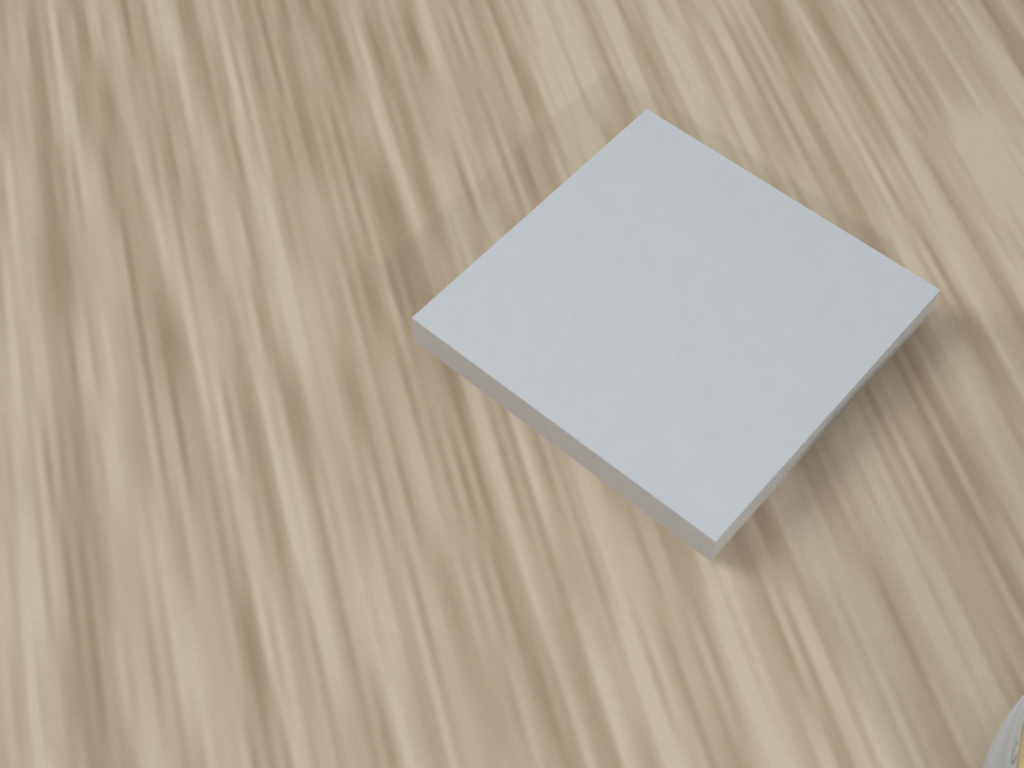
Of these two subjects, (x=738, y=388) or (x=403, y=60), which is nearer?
(x=738, y=388)

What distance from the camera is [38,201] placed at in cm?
33.5

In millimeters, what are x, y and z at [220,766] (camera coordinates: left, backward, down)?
(53, -262, 69)

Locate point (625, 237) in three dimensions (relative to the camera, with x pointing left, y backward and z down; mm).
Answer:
(-25, -318, -32)

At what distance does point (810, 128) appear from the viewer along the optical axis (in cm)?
34.7

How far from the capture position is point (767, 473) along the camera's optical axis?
28.6cm

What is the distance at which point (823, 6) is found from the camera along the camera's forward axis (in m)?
0.370

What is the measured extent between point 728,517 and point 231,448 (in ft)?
0.334

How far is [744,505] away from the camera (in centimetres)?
28.2

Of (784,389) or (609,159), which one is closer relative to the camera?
(784,389)

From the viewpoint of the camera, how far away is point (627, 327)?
305 millimetres

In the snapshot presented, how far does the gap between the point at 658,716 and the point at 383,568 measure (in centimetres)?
6.0

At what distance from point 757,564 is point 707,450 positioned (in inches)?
0.96

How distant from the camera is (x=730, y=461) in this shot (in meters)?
0.287

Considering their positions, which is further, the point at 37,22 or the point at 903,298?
the point at 37,22

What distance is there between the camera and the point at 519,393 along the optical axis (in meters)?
0.296

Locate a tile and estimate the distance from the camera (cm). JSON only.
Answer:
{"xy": [676, 327], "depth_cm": 30.5}

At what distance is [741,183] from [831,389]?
5.7 centimetres
